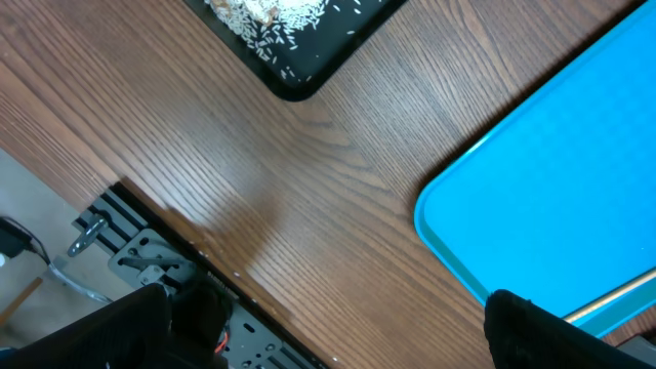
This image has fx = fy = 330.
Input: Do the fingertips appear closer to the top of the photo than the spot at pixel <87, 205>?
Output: No.
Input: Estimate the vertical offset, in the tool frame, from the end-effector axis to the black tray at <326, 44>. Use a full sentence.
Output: In the gripper's own frame, the vertical correction needed to align with the black tray at <326, 44> is 2.1 in up.
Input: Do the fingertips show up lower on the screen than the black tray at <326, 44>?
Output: Yes.
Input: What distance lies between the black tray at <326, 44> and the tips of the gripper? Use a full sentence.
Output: From the fingertips, the distance to the black tray at <326, 44> comes to 10.3 in.
